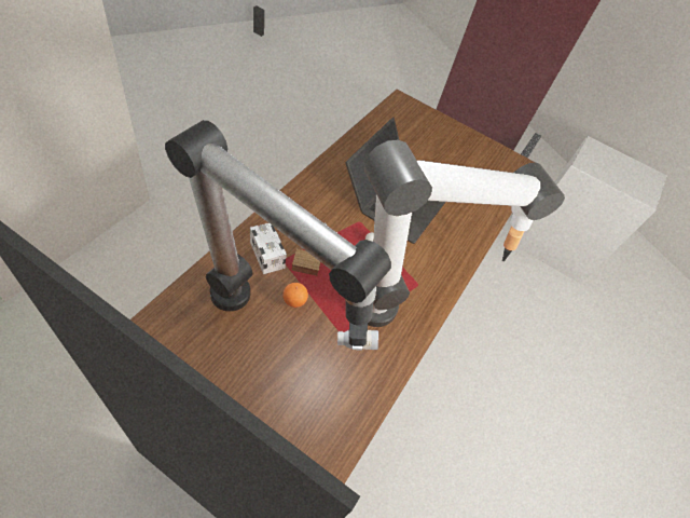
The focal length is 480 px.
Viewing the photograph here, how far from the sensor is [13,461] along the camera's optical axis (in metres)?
1.803

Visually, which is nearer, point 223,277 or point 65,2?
point 223,277

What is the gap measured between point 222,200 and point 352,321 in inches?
16.00

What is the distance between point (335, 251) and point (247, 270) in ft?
1.502

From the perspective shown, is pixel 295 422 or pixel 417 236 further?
pixel 417 236

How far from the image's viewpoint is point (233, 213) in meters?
2.672

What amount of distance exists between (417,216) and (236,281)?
27.91 inches

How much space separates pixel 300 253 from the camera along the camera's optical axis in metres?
1.479

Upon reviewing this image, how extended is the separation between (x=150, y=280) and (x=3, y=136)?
0.867 m

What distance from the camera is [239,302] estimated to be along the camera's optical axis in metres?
1.343

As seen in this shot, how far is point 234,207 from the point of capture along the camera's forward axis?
8.845 ft

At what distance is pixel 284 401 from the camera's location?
1234mm

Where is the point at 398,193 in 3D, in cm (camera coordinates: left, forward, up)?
(-10.3, 92.3, 12.6)

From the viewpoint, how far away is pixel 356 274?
881 millimetres

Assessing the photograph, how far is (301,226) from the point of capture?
0.929 metres

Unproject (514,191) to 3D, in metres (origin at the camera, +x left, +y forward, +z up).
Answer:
(-0.410, 1.156, 0.163)

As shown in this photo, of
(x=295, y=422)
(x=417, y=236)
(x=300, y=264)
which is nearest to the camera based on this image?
(x=295, y=422)
